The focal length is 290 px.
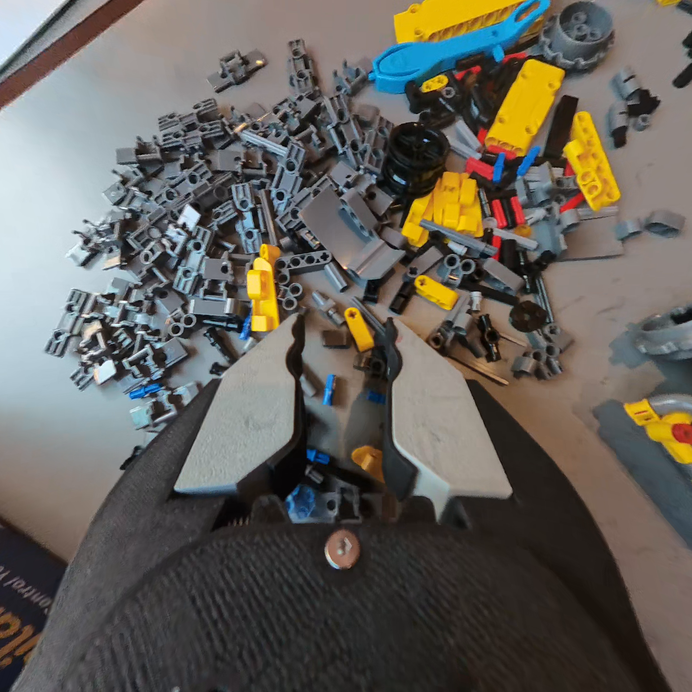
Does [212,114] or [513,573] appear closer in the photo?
[513,573]

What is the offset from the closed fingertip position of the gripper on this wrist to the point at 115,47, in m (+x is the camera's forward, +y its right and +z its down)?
(0.043, -0.155, -0.186)

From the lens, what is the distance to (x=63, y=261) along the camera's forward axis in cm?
17.3

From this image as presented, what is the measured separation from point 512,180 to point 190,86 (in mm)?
210

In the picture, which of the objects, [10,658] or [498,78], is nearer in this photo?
[10,658]

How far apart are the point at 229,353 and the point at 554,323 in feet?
0.549

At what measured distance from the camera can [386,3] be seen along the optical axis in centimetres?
19.0

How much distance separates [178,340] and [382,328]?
4.28 inches

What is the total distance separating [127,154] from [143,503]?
0.200m

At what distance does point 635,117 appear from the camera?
168mm

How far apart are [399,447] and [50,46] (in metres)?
0.339

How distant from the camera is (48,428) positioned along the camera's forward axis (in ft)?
0.515

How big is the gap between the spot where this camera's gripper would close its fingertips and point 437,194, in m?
0.088

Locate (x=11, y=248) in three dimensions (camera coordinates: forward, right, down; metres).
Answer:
(0.175, -0.202, -0.059)

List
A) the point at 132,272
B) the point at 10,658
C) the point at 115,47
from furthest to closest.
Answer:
the point at 115,47 > the point at 132,272 > the point at 10,658

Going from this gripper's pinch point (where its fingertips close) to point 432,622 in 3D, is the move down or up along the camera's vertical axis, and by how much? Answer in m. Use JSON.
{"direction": "down", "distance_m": 0.055}

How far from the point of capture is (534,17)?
0.530 feet

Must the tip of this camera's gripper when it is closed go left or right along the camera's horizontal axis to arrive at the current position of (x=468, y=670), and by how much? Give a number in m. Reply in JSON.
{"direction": "right", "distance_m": 0.016}

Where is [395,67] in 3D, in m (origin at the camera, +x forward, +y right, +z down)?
(0.173, 0.030, -0.166)

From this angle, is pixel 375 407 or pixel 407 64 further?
pixel 407 64

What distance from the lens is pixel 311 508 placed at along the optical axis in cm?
13.9

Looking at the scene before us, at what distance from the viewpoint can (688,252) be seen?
0.506 feet

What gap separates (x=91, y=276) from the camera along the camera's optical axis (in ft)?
0.558

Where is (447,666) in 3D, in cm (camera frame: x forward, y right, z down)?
(3.8, 1.3, 4.2)

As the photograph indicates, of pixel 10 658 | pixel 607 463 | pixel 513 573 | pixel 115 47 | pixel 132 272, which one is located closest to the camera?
pixel 513 573

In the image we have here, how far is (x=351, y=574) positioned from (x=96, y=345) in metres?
0.174

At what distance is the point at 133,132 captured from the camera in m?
0.184
